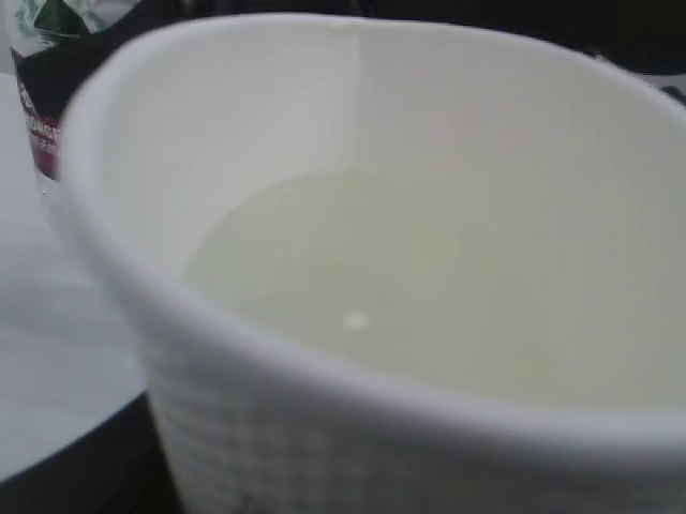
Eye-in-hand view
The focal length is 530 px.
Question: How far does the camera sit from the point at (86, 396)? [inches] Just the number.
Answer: 9.6

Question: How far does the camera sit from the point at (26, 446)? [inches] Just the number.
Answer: 8.4

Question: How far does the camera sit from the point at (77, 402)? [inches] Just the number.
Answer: 9.4

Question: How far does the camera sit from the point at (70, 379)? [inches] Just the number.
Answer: 9.8

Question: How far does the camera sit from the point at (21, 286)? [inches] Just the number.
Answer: 11.5

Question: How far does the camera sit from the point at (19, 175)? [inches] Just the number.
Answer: 15.0

